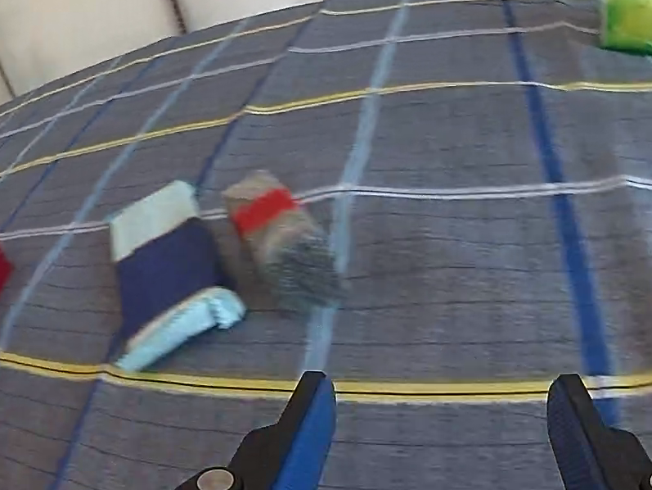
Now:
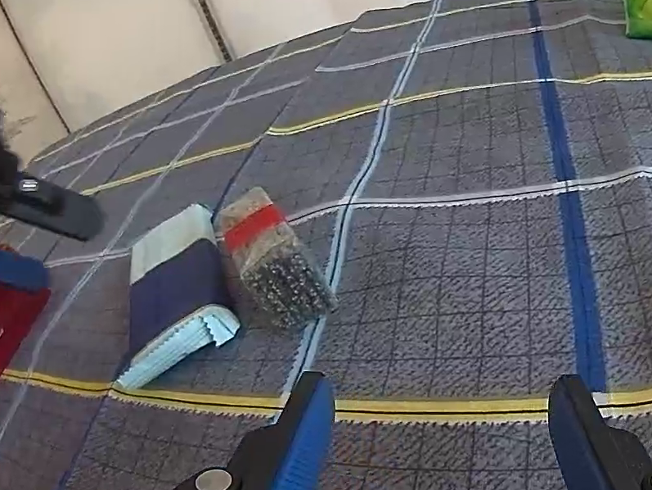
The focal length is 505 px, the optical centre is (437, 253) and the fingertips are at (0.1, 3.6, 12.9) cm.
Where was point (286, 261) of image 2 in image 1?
[304, 246]
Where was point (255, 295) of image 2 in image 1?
[271, 278]
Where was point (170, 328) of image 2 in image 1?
[171, 310]
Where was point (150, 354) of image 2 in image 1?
[151, 336]
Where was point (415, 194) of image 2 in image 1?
[414, 185]
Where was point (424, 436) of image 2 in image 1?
[450, 415]
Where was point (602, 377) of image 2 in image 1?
[603, 362]
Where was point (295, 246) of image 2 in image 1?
[314, 231]
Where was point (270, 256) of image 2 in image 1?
[288, 240]
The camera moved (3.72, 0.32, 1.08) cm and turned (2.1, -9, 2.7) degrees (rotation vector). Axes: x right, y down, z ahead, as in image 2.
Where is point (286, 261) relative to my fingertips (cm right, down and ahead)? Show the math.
In image 1: (304, 246)
Lens distortion: small
With the camera's turn undone = (304, 246) rotated by (-2.1, 9, -2.7) degrees = (386, 269)
Shift in x = 386 - 286 = 100 px
Pixels from centre = 386 - 437 = -51 px
Depth = (focal length * move right - pixels from centre * move ahead) / shift = (505 * 3.72 - (-51) * 1.08) / 100 = (1878.6 - (-55.08)) / 100 = 1933.68 / 100 = 19.3 cm
Right of the camera: about -6.0 cm
Down from the camera: about 0.3 cm
From the fingertips = (right, down, depth) - fingertips = (-6.0, 0.3, 19.3) - (0.1, 3.6, 12.9) = (-6.1, -3.3, 6.4) cm
Between the fingers? no
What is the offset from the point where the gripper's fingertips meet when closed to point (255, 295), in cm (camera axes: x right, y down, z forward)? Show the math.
In image 1: (271, 278)
Lens distortion: small
With the camera's turn undone = (271, 278) rotated by (-2.1, 9, -2.7) degrees = (357, 301)
Shift in x = 357 - 255 = 102 px
Pixels from centre = 357 - 437 = -80 px
Depth = (focal length * move right - pixels from centre * move ahead) / shift = (505 * 3.72 - (-80) * 1.08) / 102 = (1878.6 - (-86.4)) / 102 = 1965 / 102 = 19.3 cm
Right of the camera: about -7.3 cm
Down from the camera: about 1.7 cm
From the fingertips = (right, down, depth) - fingertips = (-7.3, 1.7, 19.3) - (0.1, 3.6, 12.9) = (-7.4, -1.9, 6.4) cm
Between the fingers? no
